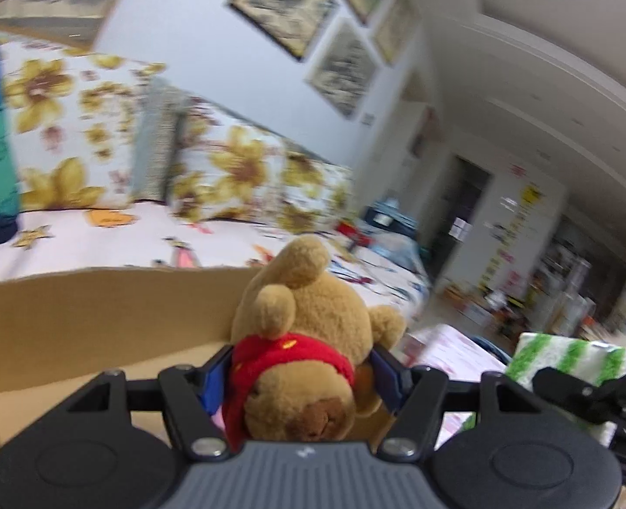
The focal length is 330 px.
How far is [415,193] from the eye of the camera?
145.10 inches

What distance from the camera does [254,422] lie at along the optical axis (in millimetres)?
97

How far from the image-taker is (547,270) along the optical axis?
11.743 feet

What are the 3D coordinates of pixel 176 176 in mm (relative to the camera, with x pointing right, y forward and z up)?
(-383, 850, 225)

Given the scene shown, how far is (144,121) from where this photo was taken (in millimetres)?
754

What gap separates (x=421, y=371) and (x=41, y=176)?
0.67 metres

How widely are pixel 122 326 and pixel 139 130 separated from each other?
73.0 cm

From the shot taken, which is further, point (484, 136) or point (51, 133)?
point (484, 136)

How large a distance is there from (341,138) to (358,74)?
1.359 ft

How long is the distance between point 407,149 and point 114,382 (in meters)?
3.07

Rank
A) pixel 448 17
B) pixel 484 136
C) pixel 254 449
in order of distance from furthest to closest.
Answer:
pixel 484 136, pixel 448 17, pixel 254 449

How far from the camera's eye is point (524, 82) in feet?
6.20

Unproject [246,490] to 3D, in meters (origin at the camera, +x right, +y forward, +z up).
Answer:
(-0.012, 0.046, -0.042)

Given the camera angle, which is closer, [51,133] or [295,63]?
[51,133]

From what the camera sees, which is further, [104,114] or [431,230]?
[431,230]

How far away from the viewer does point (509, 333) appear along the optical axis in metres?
3.33

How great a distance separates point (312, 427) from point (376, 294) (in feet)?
3.49

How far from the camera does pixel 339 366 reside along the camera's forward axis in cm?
10.7

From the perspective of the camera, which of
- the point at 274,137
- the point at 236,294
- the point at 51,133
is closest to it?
the point at 236,294

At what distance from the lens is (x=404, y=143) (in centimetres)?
280.8

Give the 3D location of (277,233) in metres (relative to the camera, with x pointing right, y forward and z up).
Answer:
(-0.127, 1.186, 0.076)

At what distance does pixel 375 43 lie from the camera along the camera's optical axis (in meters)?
1.58

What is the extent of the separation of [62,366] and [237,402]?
7.18 inches
